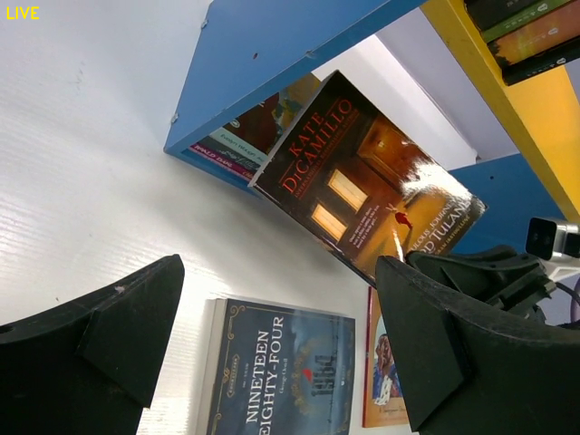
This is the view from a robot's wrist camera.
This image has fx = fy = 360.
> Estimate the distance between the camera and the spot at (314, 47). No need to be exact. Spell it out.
Twenty-one centimetres.
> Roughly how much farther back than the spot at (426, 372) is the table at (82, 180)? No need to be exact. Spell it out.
Nineteen centimetres.
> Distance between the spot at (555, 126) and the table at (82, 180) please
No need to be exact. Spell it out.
Forty-two centimetres.
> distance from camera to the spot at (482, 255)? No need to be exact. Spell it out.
Thirty-seven centimetres.
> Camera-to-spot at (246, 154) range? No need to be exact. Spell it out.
Thirty-four centimetres.
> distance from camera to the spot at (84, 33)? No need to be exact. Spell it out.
Thirty-one centimetres.
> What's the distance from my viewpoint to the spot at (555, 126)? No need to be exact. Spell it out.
Thirty-two centimetres.
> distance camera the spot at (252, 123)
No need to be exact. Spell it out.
Thirty-two centimetres.
